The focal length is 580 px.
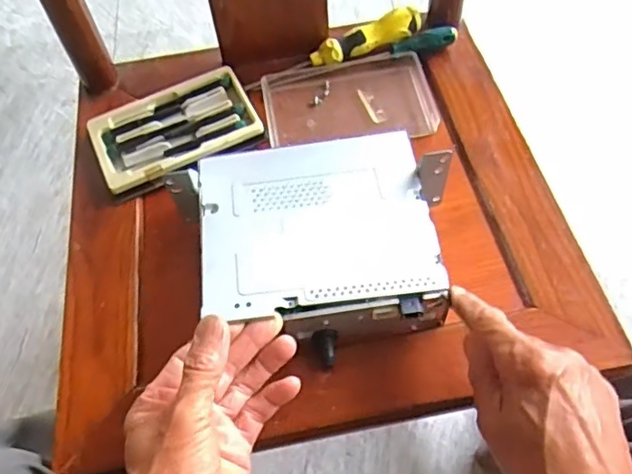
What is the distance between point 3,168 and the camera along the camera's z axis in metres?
1.083

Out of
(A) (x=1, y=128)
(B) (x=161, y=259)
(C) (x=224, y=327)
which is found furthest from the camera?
(A) (x=1, y=128)

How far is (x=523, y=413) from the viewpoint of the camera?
1.058 feet

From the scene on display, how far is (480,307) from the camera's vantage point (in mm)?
375

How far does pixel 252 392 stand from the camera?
397 millimetres

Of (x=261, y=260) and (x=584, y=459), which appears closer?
(x=584, y=459)

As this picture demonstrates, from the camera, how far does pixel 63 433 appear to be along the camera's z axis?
1.384 ft

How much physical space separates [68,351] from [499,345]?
1.058 feet

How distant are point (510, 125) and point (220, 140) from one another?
268mm

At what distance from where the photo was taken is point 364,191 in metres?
0.459

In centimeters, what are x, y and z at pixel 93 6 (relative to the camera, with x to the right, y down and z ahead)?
(-47.2, -48.8, 123.2)

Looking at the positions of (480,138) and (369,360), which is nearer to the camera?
(369,360)

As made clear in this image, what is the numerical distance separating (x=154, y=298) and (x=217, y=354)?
0.145m

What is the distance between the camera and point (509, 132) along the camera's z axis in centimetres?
53.1

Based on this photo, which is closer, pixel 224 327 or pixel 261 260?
pixel 224 327

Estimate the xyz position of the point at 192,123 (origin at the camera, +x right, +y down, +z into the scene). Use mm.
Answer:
(-117, -107, 547)

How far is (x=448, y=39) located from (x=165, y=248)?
13.56 inches

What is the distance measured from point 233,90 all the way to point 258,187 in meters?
0.143

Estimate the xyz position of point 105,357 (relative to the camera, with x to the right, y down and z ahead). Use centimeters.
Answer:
(-16.3, 9.3, 44.8)

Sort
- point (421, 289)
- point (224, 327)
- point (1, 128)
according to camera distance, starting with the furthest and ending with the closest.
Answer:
point (1, 128)
point (421, 289)
point (224, 327)

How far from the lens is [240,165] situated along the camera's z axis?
477 mm

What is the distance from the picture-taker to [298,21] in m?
0.551

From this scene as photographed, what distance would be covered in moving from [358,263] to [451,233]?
0.112m
